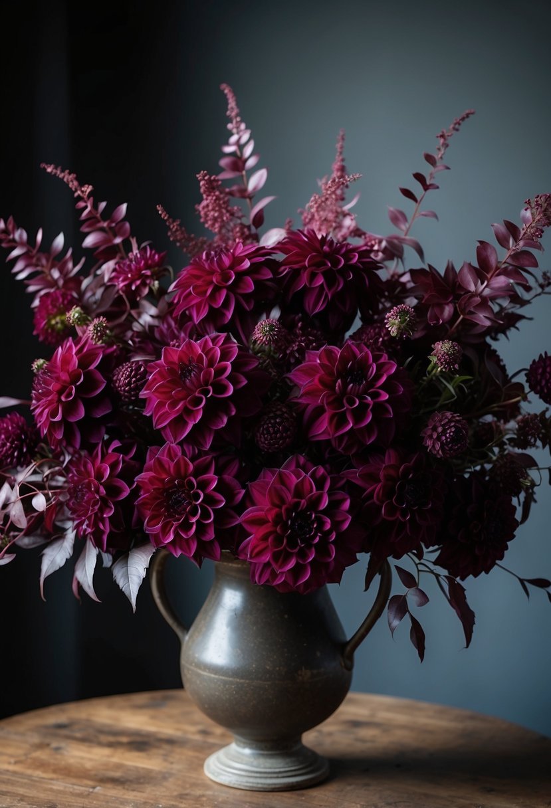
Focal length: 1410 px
Ignoring perspective, which is bigger, the vase foot or the maroon leaf at x=460, y=608? Return JSON.
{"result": "vase foot"}

Checking: how far is the round flower bud at x=276, y=428 from my camera right now (feet)? A rough figure will do. Return JSON.
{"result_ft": 4}

Does the round flower bud at x=276, y=428 fit in 0.2 ft of space side to side? Return JSON.
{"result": true}

